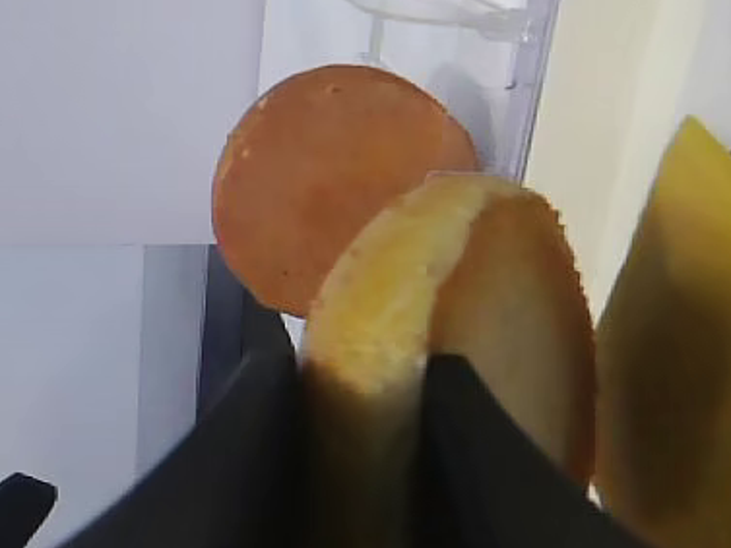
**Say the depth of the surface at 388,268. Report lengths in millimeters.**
116

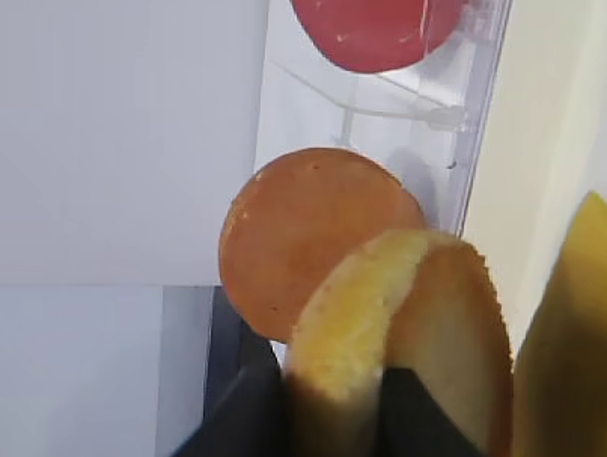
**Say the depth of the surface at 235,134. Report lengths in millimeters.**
770

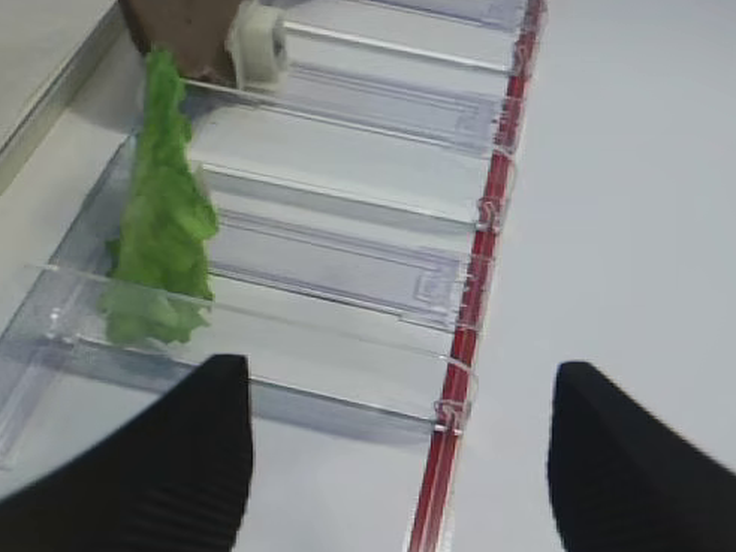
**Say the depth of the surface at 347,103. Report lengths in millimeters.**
398

